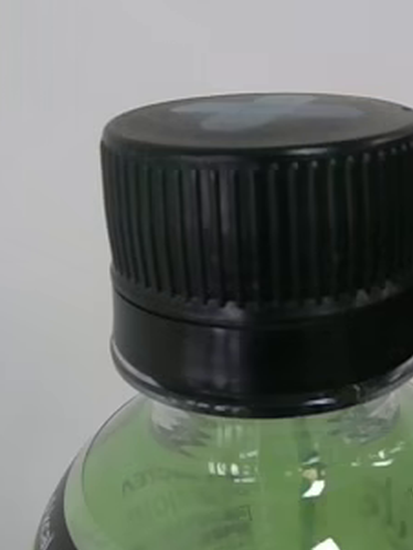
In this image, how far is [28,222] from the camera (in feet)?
0.96

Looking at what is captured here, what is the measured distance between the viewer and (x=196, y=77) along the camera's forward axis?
0.31 metres

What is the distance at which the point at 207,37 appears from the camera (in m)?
0.31

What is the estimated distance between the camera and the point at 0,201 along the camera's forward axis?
0.28 meters

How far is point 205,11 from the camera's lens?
0.30 m

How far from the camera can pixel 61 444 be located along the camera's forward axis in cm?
33.6

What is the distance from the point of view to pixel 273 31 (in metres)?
0.32

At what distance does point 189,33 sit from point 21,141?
0.08 m

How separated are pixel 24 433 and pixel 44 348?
1.65 inches

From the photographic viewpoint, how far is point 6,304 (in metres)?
0.30

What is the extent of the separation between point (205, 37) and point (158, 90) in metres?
0.03

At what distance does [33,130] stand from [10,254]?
4.8 cm

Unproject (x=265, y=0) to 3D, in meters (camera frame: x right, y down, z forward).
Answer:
(0.026, -0.116, 0.317)

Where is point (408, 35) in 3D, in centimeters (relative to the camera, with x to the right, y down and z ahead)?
(10.2, -12.1, 36.6)

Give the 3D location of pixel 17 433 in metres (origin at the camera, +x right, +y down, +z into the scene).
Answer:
(-0.082, 0.070, 0.320)

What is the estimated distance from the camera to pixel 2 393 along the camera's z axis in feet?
1.01
